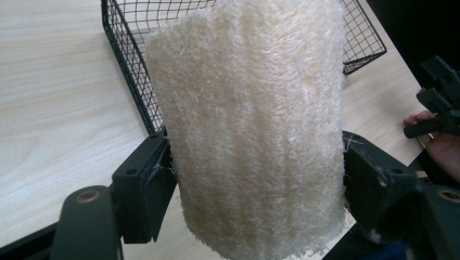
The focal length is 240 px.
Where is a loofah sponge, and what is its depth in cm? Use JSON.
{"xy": [250, 130], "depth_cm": 6.3}
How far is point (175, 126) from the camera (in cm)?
7.0
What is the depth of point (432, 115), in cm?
41.3
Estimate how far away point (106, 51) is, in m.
0.26
